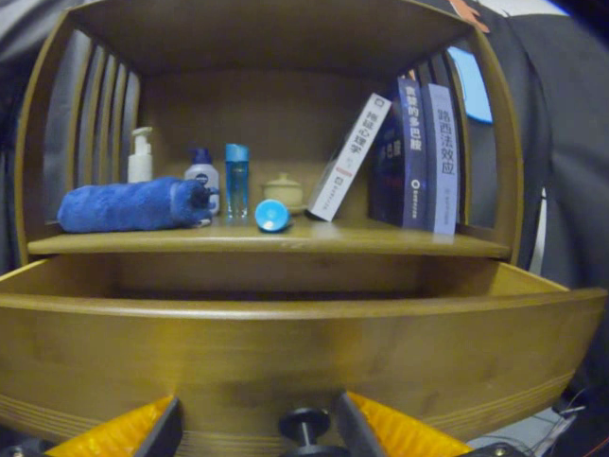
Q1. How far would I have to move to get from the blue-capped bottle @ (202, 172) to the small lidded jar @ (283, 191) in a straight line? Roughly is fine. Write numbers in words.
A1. fourteen centimetres

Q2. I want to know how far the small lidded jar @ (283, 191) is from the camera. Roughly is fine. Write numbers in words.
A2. fifty centimetres

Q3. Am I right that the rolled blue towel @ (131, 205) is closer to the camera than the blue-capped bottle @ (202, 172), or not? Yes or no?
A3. yes

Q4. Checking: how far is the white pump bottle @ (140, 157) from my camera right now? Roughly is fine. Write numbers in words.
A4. forty-six centimetres

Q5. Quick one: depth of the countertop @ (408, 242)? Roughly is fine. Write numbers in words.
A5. twenty-nine centimetres

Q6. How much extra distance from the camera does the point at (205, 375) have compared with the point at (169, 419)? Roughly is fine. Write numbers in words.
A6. two centimetres

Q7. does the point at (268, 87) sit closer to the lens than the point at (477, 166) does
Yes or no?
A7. yes

